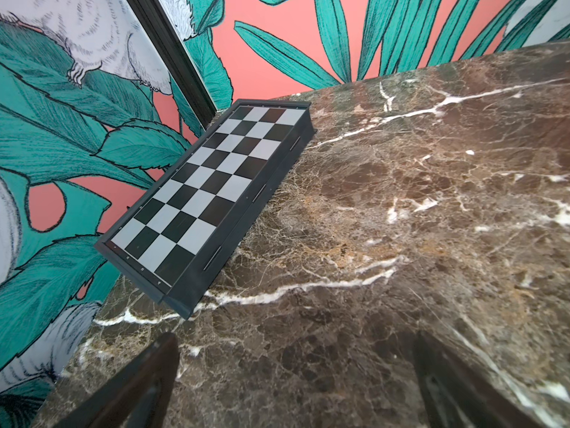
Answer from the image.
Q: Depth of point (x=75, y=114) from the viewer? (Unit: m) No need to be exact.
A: The camera is 0.28 metres from point (x=75, y=114).
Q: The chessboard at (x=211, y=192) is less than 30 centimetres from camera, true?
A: yep
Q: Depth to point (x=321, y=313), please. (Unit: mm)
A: That's 178 millimetres.
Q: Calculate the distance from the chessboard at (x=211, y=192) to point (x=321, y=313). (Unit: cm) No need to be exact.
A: Somewhere around 15 centimetres.
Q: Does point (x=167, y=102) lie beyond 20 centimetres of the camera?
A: yep
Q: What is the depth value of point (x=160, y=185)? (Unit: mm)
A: It's about 278 millimetres away.
